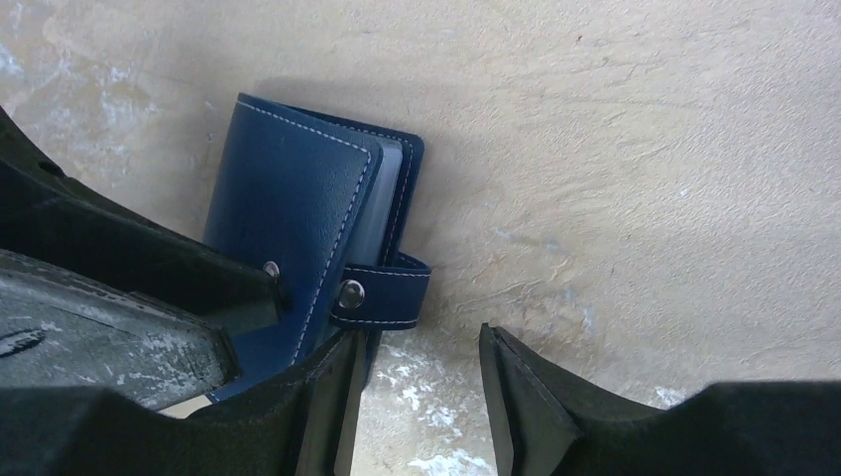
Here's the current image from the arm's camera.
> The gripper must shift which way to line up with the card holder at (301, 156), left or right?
left
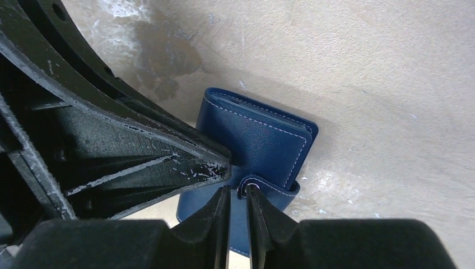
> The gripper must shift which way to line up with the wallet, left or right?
right
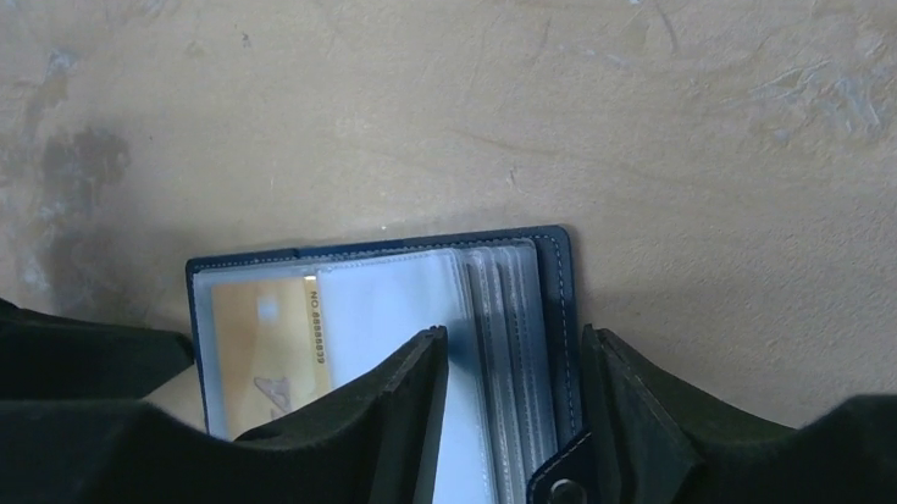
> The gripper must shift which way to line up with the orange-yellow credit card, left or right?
left
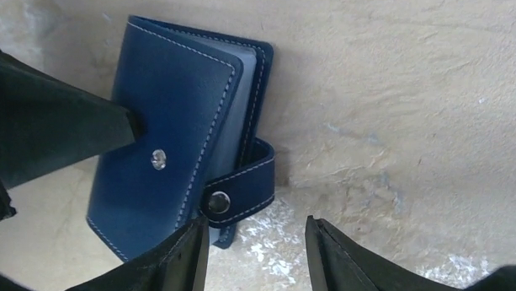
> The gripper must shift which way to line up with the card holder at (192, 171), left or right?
left
